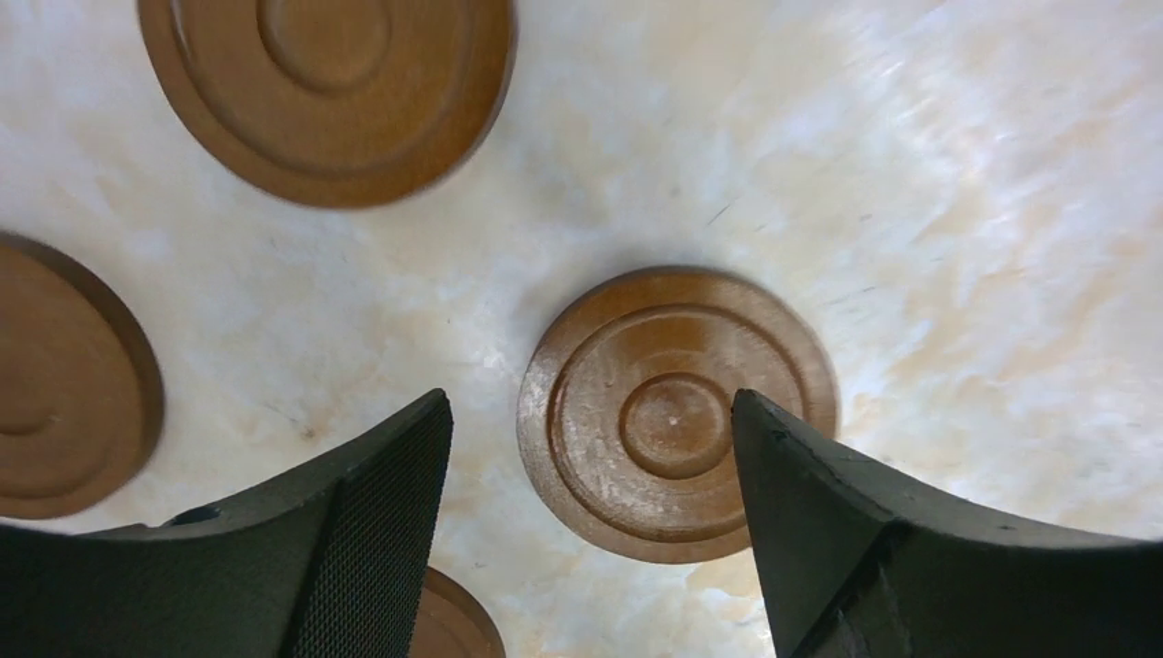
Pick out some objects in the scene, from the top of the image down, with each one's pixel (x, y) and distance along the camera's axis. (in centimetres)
brown wooden coaster: [340, 103], 17.9 cm
brown wooden coaster: [81, 394], 21.1 cm
brown wooden coaster: [624, 429], 20.8 cm

